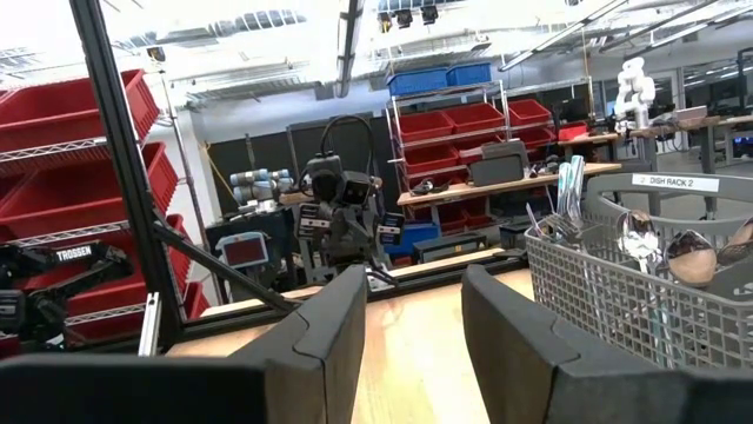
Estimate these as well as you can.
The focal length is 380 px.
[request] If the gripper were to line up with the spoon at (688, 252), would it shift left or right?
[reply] I'd say right.
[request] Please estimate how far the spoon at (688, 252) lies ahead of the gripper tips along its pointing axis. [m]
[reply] 0.178 meters from the fingertips.
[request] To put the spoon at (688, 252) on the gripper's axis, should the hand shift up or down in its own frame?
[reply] Go down.
